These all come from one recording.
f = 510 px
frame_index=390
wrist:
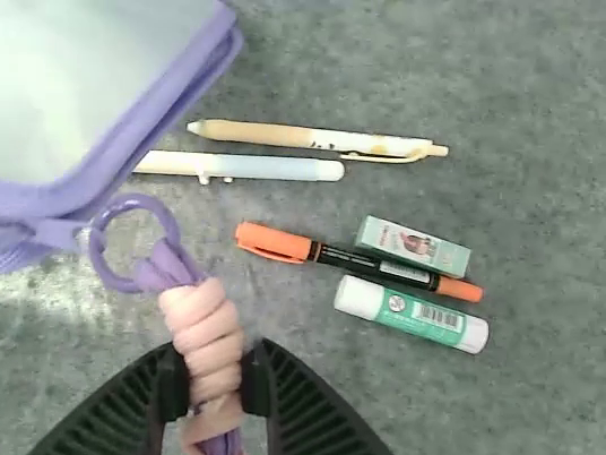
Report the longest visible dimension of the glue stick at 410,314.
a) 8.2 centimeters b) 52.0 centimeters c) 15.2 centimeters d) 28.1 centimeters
a
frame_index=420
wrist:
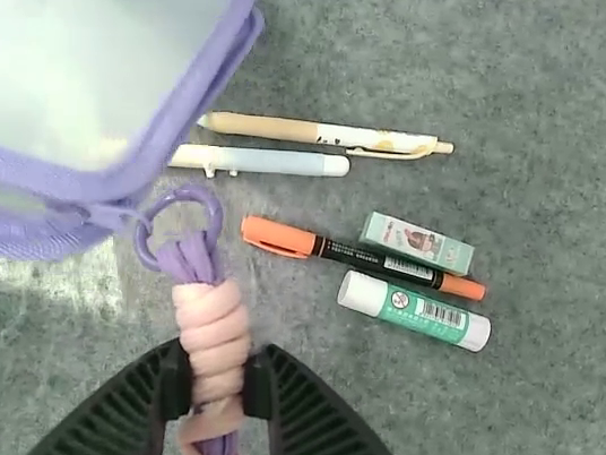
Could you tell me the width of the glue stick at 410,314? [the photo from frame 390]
1.9 centimeters
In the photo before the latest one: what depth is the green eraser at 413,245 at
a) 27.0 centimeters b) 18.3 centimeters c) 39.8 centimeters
a
